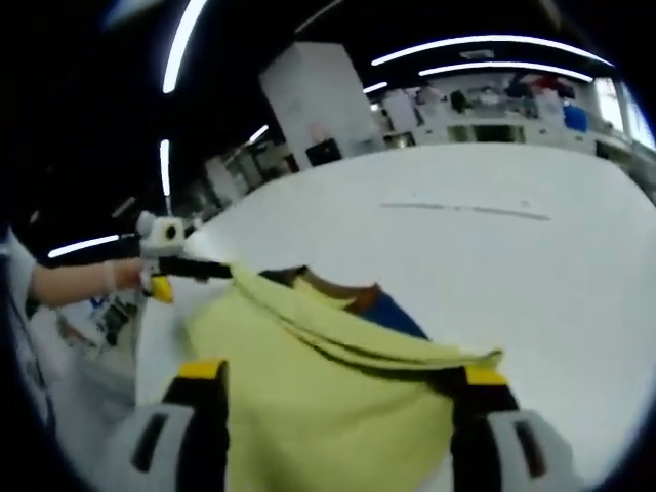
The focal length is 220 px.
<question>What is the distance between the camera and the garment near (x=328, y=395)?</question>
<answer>The depth at the garment near (x=328, y=395) is 13.7 centimeters.</answer>
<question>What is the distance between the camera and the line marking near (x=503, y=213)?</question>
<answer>The depth at the line marking near (x=503, y=213) is 23.0 centimeters.</answer>
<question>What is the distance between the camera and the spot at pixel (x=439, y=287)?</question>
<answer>The depth at the spot at pixel (x=439, y=287) is 18.5 centimeters.</answer>
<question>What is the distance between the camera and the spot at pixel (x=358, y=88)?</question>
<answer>The depth at the spot at pixel (x=358, y=88) is 246.2 centimeters.</answer>
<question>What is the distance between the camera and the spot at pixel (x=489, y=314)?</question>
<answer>The depth at the spot at pixel (x=489, y=314) is 13.9 centimeters.</answer>
